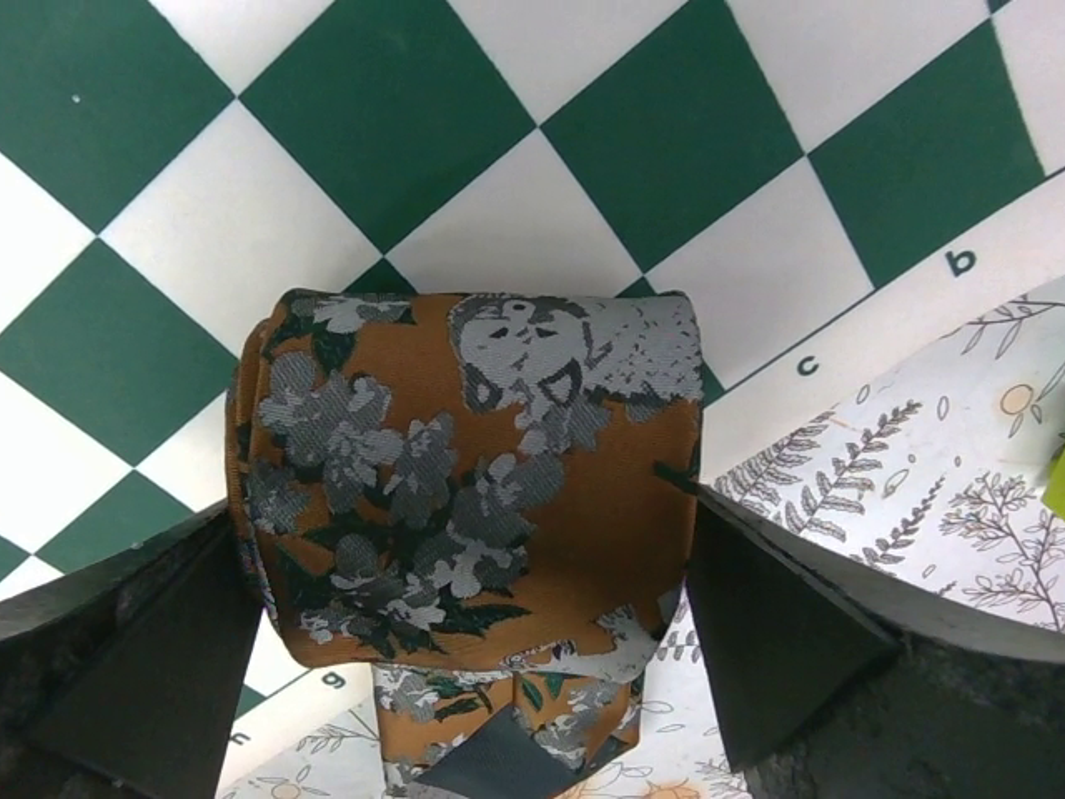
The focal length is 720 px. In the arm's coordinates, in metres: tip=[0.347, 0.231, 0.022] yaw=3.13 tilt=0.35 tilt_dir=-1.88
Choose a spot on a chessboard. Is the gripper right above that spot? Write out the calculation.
Chessboard: pixel (72, 173)
Going straight down, the gripper lands at: (473, 496)
Gap right in the picture ≈ -0.069 m
Gap up in the picture ≈ 0.064 m
Picture right, in the arm's axes = (cos(yaw), sin(yaw)) = (cos(3.13), sin(3.13)) = (-1.000, 0.012)
Picture up, in the arm's axes = (-sin(yaw), cos(yaw)) = (-0.012, -1.000)
Move = gap right * picture right + gap up * picture up = -0.069 * (-1.000, 0.012) + 0.064 * (-0.012, -1.000) = (0.068, -0.065) m
Goal = tip + move = (0.347, 0.231) + (0.068, -0.065) = (0.415, 0.166) m
Distance to move = sqrt(0.068^2 + (-0.065)^2) = 0.094 m
Lined up (within 0.02 m)? 0.094 >= 0.02, so no
